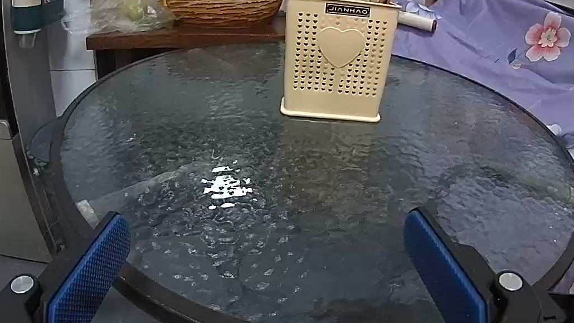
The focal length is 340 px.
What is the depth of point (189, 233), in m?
0.25
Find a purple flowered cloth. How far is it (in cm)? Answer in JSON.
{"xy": [554, 63], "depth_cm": 66.9}
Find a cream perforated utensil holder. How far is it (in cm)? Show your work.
Location: (338, 41)
Endpoints: (285, 53), (389, 61)
Size in the image = √((389 - 285)² + (61 - 53)²) = 104 px
True size ≈ 13.1 cm
Depth = focal length × true size / size in the image = 340 × 13.1 / 104 = 42.8 cm
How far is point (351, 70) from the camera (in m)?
0.41
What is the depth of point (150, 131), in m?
0.39
